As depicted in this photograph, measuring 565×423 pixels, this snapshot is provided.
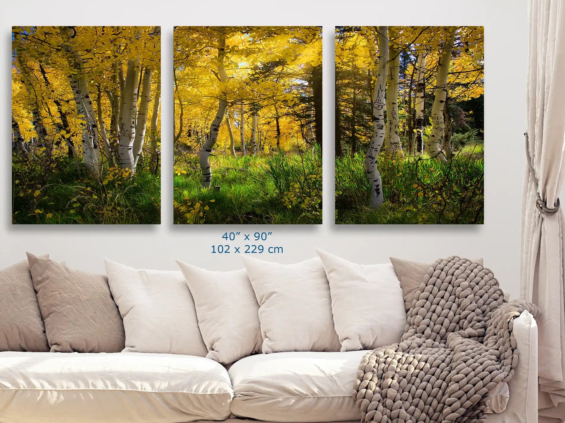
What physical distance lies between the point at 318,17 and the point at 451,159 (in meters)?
1.11

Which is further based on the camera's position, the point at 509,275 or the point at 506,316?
the point at 509,275

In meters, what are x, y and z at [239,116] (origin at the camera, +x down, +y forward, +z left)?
(-0.54, 3.88, 0.25)

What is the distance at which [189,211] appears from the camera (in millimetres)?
3840

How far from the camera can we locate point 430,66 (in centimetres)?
395

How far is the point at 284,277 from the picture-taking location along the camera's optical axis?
11.1 feet

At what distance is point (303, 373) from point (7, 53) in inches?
98.0

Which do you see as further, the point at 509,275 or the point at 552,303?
the point at 509,275

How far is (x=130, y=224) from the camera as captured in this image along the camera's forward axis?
150 inches

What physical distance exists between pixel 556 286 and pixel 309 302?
3.79 feet

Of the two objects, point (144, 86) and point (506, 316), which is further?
point (144, 86)

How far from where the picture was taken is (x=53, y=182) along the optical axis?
12.4 feet

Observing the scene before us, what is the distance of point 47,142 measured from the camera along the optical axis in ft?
12.4

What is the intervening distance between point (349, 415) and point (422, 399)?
0.30 m

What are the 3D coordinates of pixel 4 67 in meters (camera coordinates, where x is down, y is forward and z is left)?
(-0.82, 3.80, 1.58)

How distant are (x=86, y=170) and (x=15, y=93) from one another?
23.2 inches

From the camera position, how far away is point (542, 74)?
336cm

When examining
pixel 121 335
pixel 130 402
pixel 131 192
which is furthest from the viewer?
pixel 131 192

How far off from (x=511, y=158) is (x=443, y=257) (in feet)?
2.40

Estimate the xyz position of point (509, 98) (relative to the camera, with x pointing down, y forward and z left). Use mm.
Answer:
(-647, 3996, -1301)

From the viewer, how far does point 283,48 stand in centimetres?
390

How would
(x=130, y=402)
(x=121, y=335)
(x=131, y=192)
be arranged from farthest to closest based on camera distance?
(x=131, y=192) → (x=121, y=335) → (x=130, y=402)

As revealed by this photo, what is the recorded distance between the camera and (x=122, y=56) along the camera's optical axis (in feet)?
12.6
